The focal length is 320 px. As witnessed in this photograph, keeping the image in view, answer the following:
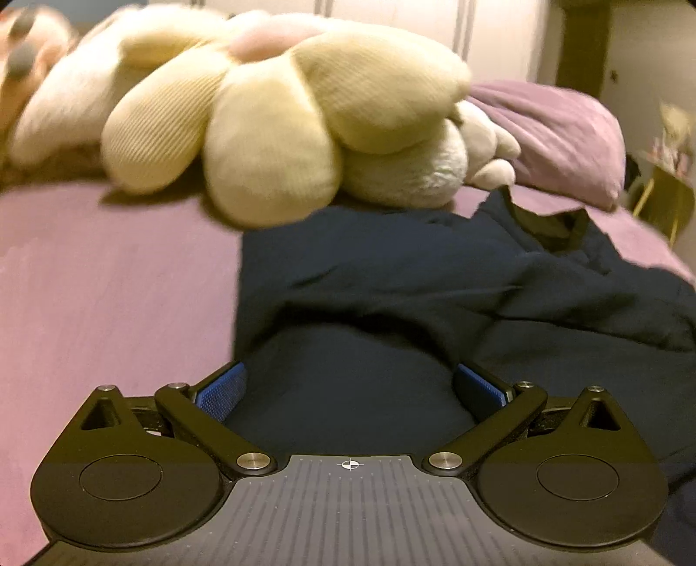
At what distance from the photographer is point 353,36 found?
26.6 cm

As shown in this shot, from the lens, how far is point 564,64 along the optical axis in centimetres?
237.1

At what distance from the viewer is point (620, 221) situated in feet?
1.56

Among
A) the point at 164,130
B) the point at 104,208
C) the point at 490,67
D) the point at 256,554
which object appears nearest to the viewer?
the point at 256,554

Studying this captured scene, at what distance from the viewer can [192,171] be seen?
384 millimetres

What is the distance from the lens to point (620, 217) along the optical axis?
0.50 meters

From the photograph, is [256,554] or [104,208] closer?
[256,554]

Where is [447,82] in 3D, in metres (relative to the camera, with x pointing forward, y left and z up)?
(0.272, -0.101, 0.210)

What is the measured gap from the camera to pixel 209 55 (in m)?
0.29

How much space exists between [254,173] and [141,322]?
0.551 ft

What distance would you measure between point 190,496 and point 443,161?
0.34 meters

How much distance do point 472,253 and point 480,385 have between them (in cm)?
8.3

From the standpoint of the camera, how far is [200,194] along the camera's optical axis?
0.37 m

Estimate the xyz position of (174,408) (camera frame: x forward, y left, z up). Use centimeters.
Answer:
(7.8, 5.0, -3.5)

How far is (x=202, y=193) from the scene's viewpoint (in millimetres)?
368

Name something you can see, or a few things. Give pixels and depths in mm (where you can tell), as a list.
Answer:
- purple bed sheet (108, 283): 216 mm
- navy garment (435, 283)
- pillow (556, 139): 489 mm

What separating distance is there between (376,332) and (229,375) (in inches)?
2.84

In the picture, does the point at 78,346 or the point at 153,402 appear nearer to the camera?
the point at 153,402
